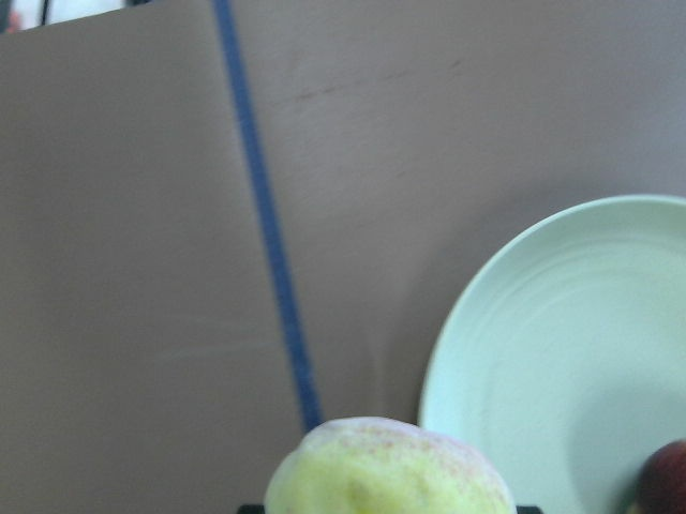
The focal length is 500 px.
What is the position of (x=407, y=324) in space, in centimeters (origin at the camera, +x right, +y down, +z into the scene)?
(3.3, 3.6, 25.6)

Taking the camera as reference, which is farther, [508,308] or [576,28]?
[576,28]

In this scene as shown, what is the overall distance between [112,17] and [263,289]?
178 mm

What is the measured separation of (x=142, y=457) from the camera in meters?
0.233

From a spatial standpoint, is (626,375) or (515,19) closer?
(626,375)

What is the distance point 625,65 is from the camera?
11.93 inches

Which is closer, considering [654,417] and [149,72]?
[654,417]

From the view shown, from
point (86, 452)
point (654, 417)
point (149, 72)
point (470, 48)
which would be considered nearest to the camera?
point (86, 452)

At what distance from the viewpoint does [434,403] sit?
24.0 cm

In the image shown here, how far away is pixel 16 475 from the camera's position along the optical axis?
22.7 cm

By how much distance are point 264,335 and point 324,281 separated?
0.135 ft

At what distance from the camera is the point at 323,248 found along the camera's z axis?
0.859 ft

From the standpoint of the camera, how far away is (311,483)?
0.150 metres

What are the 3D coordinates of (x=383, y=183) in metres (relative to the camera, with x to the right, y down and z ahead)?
(0.021, -0.040, 0.273)

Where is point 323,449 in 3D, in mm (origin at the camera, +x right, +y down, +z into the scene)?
(-7, 62, 158)

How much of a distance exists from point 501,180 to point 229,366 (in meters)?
0.178

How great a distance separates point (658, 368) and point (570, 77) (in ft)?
0.568

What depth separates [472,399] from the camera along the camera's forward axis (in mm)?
246

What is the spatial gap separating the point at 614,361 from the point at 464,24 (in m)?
0.210

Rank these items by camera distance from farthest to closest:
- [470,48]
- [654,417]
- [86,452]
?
[470,48]
[654,417]
[86,452]

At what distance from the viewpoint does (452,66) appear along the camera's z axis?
292 millimetres

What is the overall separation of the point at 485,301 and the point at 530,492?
95 millimetres

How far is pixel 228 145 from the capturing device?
0.884 ft
